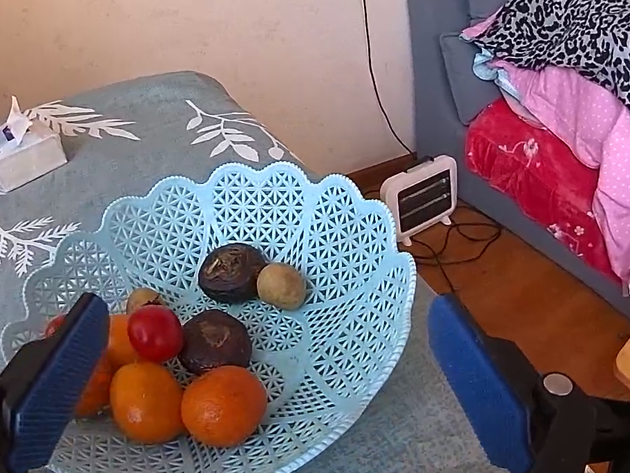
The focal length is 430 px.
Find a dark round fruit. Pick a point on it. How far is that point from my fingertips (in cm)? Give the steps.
Where the fingertips would meet: at (268, 299), depth ≈ 12.9 cm
Dark round fruit: at (228, 270), depth ≈ 24.6 cm
Ahead = object depth - fingertip depth = 24.6 - 12.9 = 11.7 cm
Right of the fingertips ≈ -2.2 cm
Down from the fingertips ≈ 1.5 cm
Straight-line distance = √(ahead² + right² + down²) = √(11.7² + (-2.2)² + 1.5²) = 12.0 cm
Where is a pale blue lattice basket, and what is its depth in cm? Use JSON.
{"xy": [325, 357], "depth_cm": 20.2}
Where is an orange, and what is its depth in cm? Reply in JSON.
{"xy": [225, 404], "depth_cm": 16.1}
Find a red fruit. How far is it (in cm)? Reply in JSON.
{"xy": [156, 335], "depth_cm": 18.9}
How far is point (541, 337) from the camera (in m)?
0.933
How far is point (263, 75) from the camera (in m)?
1.404
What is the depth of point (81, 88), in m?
1.217
